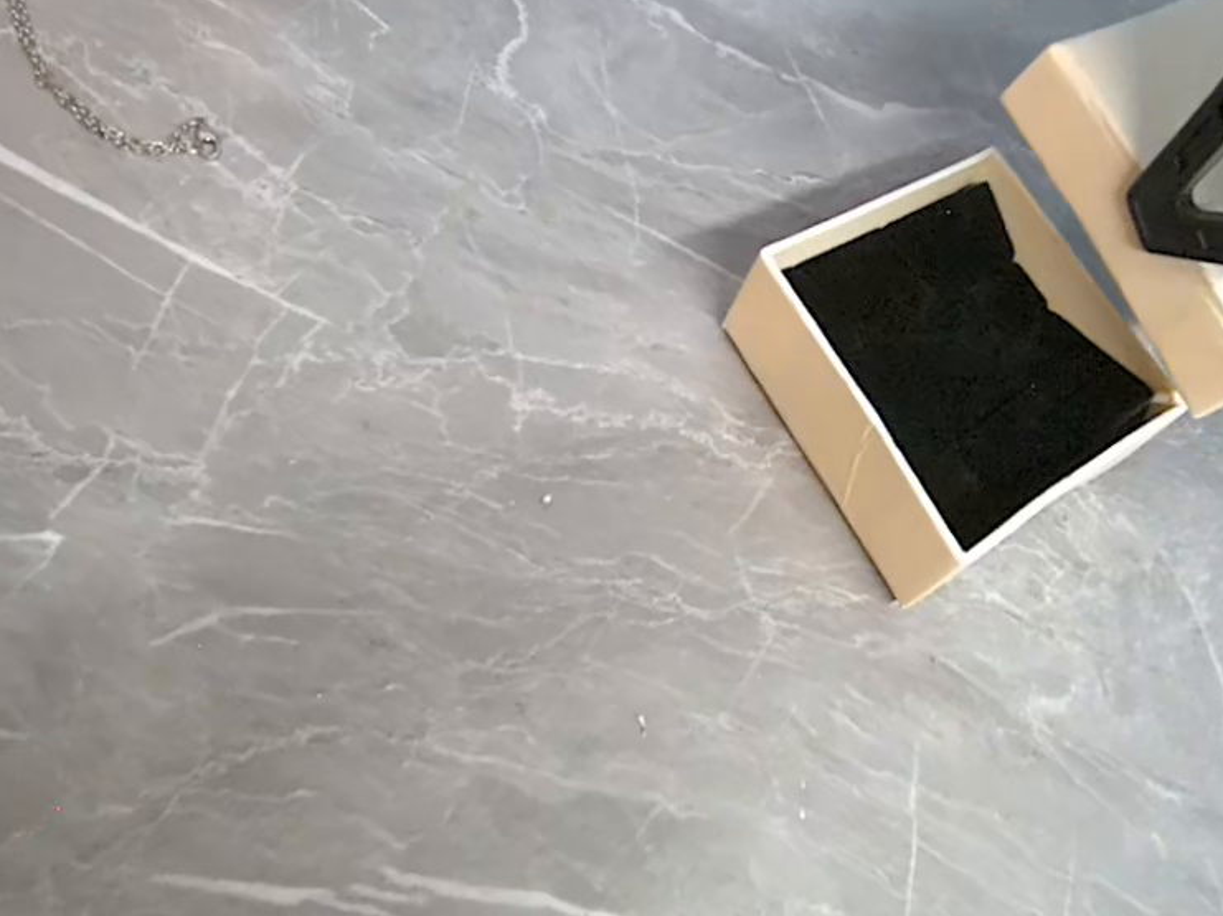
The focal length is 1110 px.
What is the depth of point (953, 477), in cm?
26.4
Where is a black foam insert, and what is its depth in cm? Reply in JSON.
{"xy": [1004, 403], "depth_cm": 27.9}
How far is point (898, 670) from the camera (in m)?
0.27
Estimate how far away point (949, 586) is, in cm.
28.5
